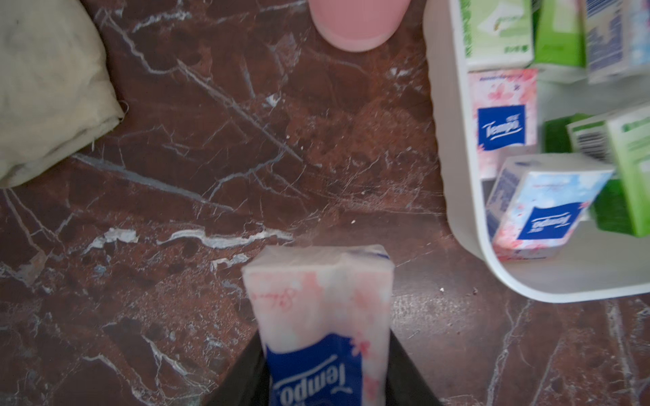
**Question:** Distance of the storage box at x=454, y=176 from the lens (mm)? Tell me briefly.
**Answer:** Somewhere near 166 mm.

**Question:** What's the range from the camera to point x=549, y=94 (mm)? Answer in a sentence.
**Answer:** The camera is 192 mm from point x=549, y=94.

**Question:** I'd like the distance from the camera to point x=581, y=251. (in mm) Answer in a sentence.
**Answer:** It's roughly 169 mm from the lens.

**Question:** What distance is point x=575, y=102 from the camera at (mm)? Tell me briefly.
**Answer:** 191 mm.

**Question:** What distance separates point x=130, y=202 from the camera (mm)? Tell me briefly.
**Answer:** Estimated at 210 mm.

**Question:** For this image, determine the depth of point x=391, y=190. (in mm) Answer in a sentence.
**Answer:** It's about 202 mm away.

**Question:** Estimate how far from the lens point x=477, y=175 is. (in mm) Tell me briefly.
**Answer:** About 137 mm.

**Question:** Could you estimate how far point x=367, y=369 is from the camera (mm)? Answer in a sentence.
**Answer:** The depth is 72 mm.

